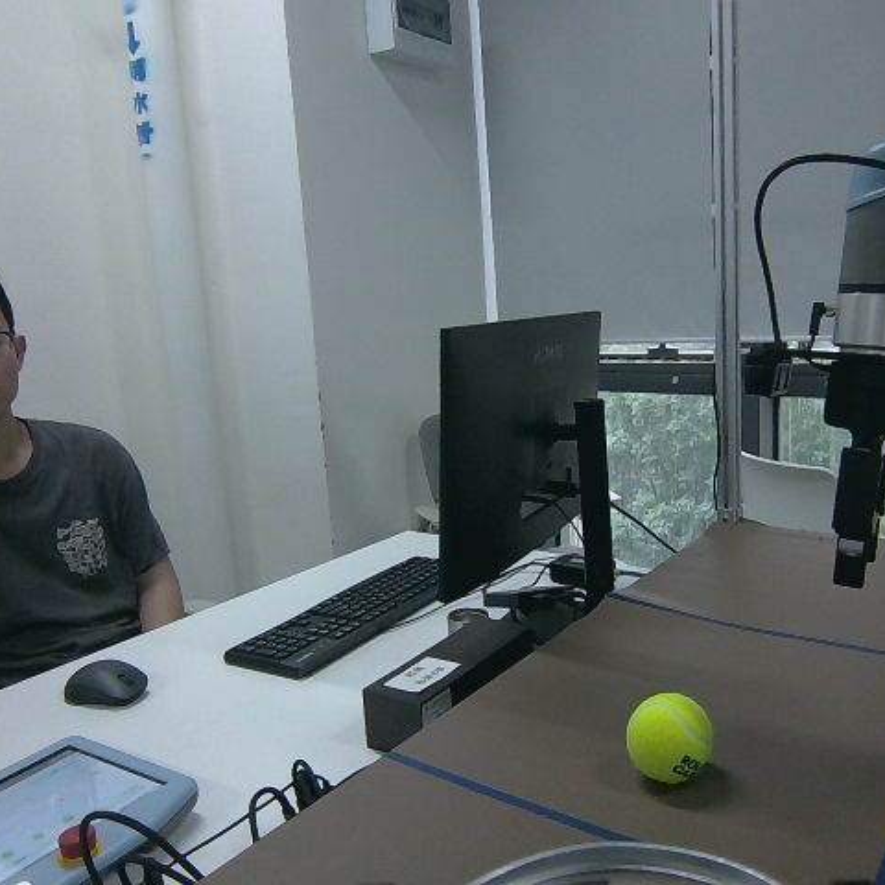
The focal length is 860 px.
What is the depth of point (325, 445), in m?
2.358
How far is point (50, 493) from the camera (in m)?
1.448
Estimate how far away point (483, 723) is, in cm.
77.8
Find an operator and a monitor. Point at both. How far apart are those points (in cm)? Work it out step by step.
Operator: pixel (35, 535), depth: about 142.0 cm
Monitor: pixel (517, 445), depth: about 111.9 cm
Difference across the image: about 82.6 cm
Depth difference = 142.0 - 111.9 = 30.1 cm
Straight-line distance = sqrt(difference across the image^2 + depth difference^2) = sqrt(82.6^2 + 30.1^2) = 87.9 cm
